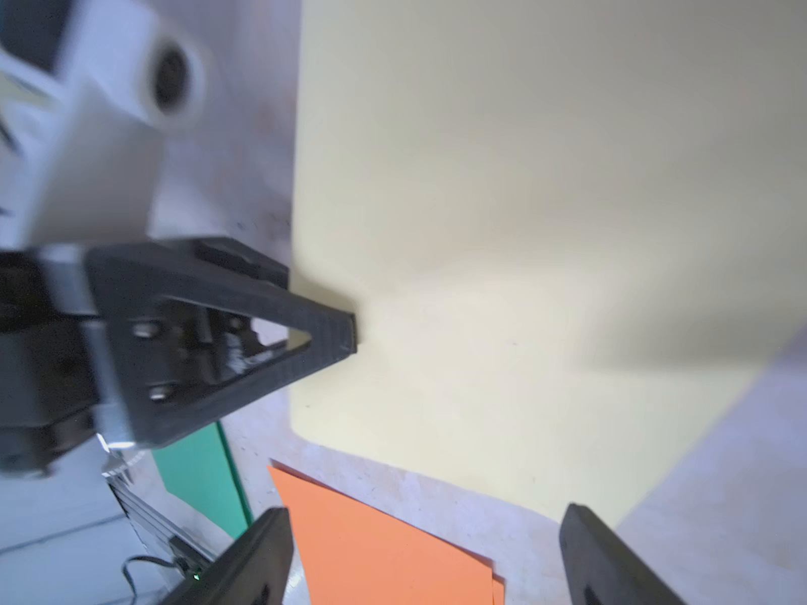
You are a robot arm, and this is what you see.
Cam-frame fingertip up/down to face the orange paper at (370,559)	down
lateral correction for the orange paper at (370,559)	left
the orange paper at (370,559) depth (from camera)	0.254 m
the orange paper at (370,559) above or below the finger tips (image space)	below
